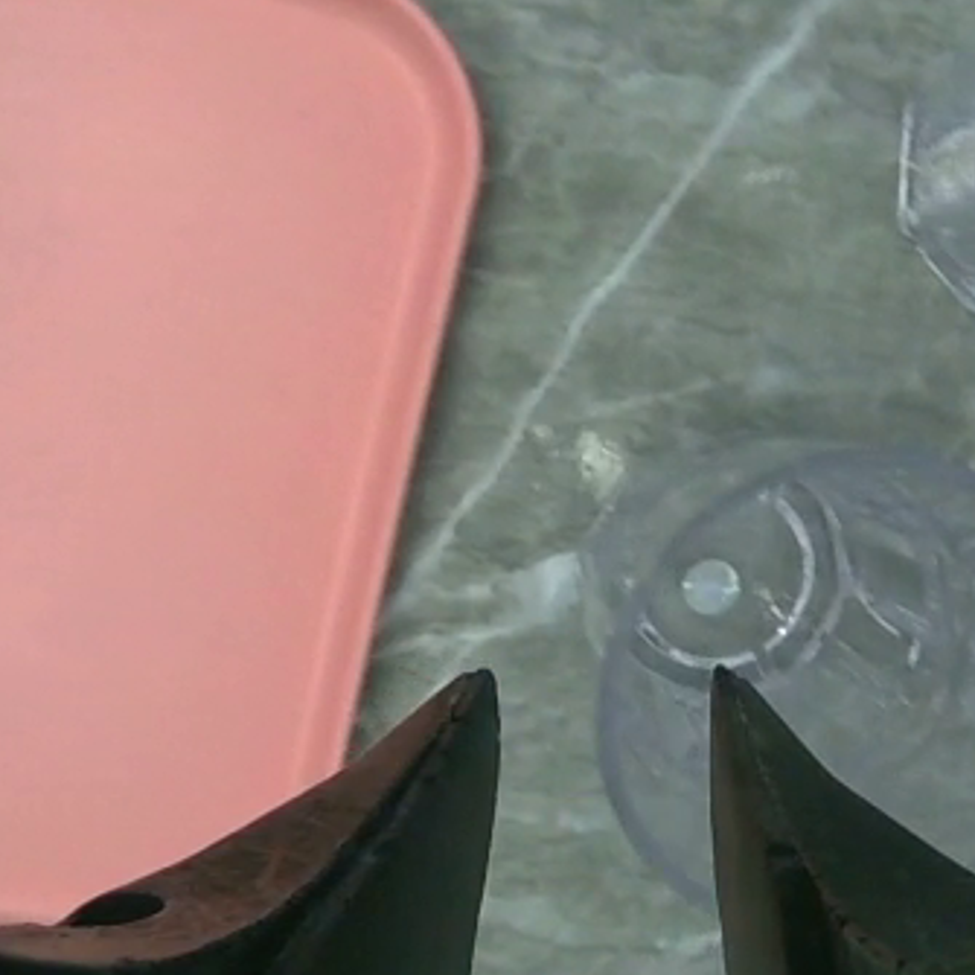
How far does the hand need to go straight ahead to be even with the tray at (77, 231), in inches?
In the gripper's forward direction, the gap from the tips to the tray at (77, 231) measures 4.4 in.

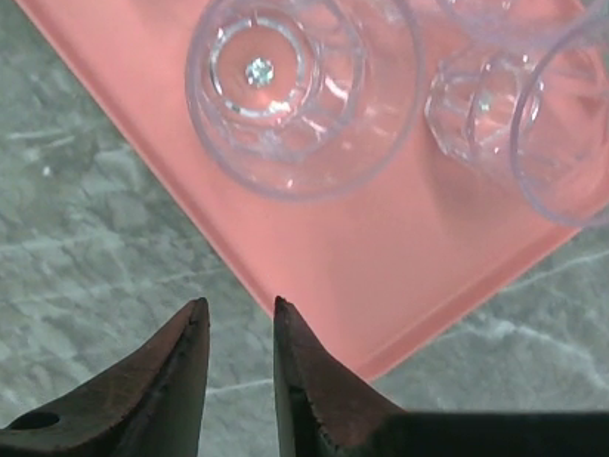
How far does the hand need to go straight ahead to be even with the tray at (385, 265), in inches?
In the gripper's forward direction, the gap from the tips to the tray at (385, 265) measures 4.7 in.

